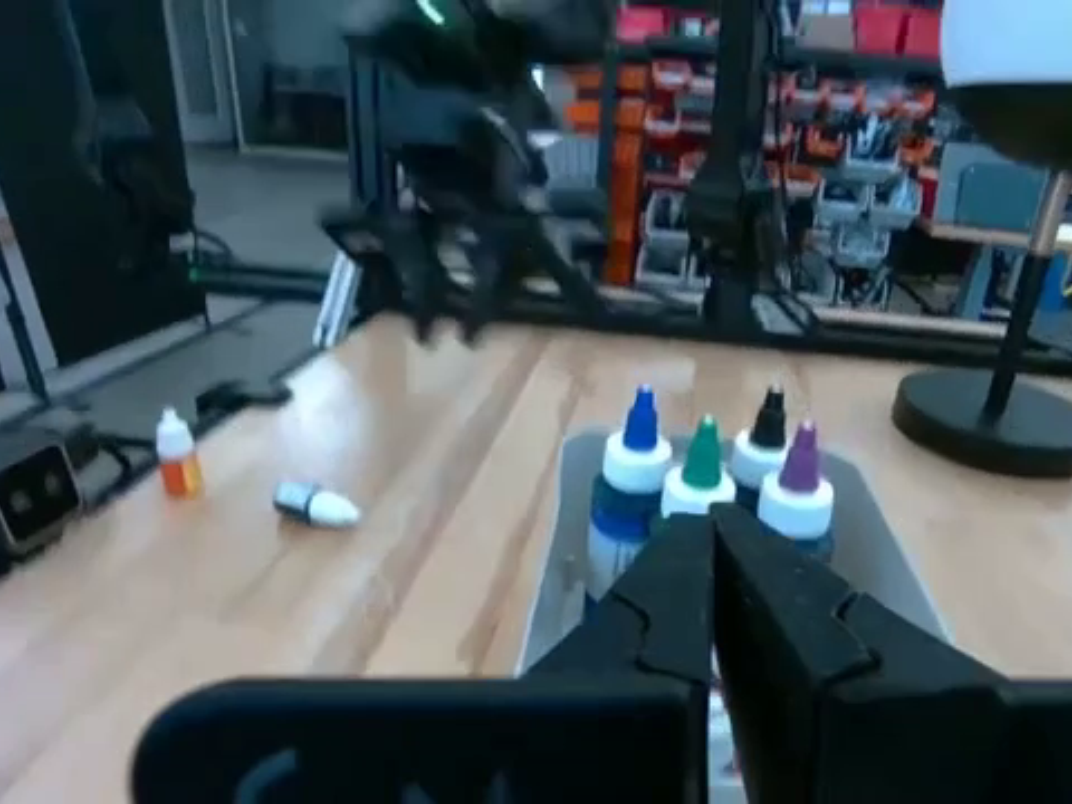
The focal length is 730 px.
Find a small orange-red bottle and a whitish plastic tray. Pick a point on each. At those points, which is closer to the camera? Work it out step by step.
Small orange-red bottle: pixel (175, 445), depth ≈ 39.8 cm
Whitish plastic tray: pixel (869, 561), depth ≈ 28.9 cm
Depths: 28.9 < 39.8
Answer: whitish plastic tray
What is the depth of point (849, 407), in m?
0.609
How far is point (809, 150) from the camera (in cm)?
213.2
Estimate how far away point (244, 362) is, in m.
2.666
